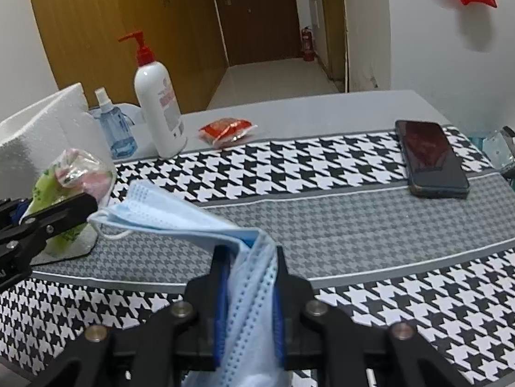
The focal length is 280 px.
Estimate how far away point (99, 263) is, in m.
0.279
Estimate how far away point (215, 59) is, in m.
3.102
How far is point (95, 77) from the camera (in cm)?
138.0
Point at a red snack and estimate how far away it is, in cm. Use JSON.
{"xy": [222, 132], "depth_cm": 41.8}
